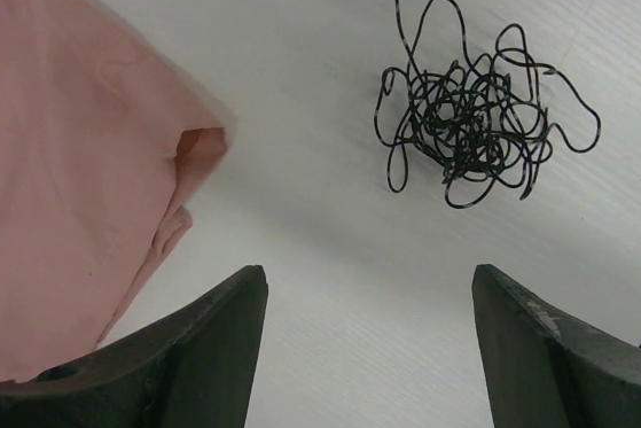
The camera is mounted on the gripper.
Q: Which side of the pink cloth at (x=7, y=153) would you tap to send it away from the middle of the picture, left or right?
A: right
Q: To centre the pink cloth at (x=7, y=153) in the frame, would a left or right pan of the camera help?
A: left
